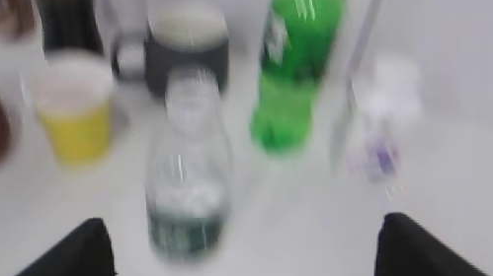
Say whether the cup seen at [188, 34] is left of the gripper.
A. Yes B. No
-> A
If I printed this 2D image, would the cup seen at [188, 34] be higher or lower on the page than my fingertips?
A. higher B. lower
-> A
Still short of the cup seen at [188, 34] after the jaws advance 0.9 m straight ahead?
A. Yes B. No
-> B
